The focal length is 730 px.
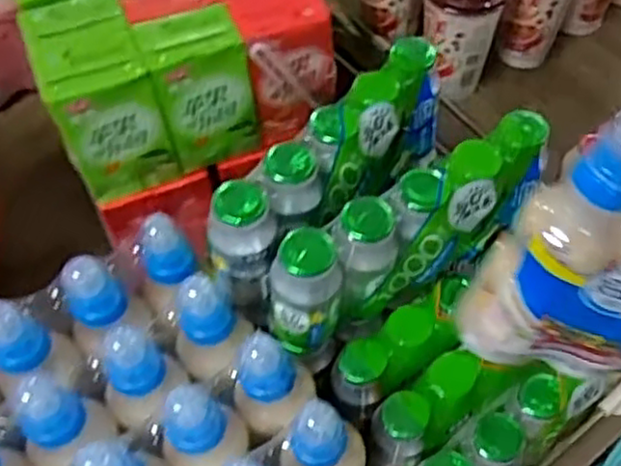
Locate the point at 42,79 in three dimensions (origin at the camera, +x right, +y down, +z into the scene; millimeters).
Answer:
(-162, -93, 490)

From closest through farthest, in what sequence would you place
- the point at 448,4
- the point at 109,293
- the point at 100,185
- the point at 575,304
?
the point at 575,304, the point at 109,293, the point at 100,185, the point at 448,4

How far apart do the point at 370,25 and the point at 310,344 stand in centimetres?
41.5

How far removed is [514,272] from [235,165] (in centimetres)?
27.7

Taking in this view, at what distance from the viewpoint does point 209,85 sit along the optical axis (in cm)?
51.7

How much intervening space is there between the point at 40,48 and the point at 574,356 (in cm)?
38.2

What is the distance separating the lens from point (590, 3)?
77.9 centimetres

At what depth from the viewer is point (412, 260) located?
48.0 cm

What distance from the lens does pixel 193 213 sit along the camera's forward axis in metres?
0.605

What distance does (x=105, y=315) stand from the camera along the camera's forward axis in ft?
1.562

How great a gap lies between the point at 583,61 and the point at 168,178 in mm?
486

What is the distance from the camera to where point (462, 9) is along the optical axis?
65.5 centimetres

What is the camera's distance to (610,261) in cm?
34.1

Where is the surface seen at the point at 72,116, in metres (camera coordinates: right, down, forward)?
(-0.147, -0.072, 0.496)

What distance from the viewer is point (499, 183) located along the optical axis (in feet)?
1.573

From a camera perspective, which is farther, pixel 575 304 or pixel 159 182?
pixel 159 182

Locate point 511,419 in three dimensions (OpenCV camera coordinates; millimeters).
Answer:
(136, 127, 472)

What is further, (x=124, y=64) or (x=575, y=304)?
(x=124, y=64)

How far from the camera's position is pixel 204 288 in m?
0.444

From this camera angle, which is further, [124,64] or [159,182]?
[159,182]

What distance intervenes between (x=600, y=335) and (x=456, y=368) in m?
0.126

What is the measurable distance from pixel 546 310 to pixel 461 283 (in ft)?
0.524

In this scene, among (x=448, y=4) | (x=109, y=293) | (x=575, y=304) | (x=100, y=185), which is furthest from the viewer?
(x=448, y=4)
